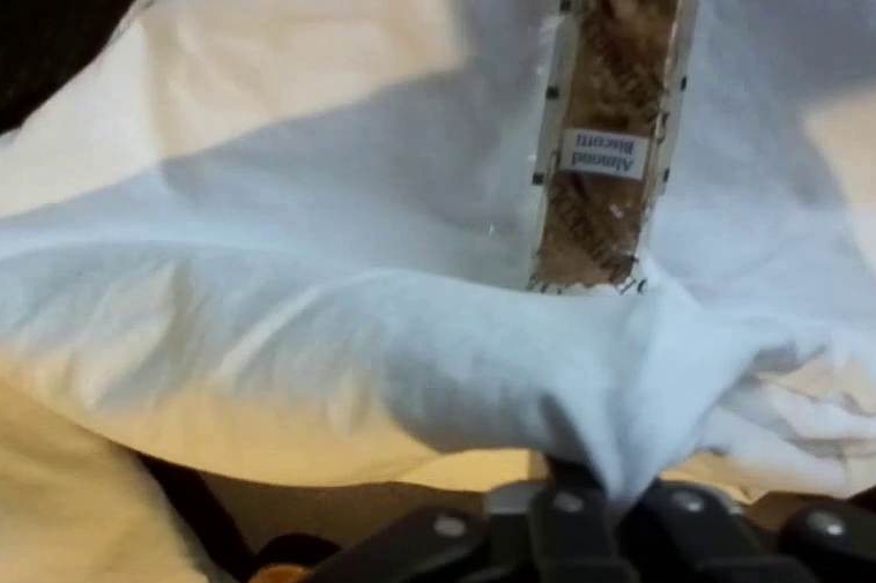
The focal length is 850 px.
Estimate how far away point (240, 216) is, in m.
0.27
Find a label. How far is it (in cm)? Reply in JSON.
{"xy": [607, 155], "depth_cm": 23.4}
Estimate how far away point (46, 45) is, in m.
0.27
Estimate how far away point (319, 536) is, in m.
0.33
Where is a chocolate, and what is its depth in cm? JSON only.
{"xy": [610, 81], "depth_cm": 22.9}
